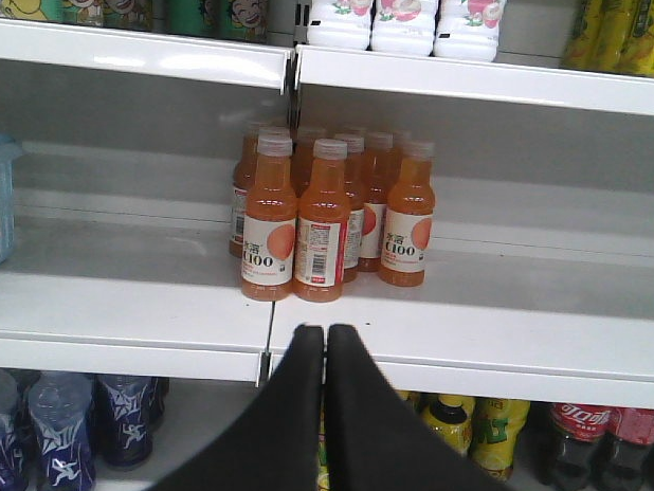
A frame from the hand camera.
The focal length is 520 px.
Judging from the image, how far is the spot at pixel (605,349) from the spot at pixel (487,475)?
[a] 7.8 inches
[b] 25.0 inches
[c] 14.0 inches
b
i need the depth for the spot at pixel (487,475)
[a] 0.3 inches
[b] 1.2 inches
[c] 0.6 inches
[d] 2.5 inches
d
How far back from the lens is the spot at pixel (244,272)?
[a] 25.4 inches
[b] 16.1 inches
a
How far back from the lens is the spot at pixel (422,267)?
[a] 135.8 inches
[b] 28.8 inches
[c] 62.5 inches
b
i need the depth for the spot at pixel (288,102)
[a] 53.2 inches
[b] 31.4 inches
b
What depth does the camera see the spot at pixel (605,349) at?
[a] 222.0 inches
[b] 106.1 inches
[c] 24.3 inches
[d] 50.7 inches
c
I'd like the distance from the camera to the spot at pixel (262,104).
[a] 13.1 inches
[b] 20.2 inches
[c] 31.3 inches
c
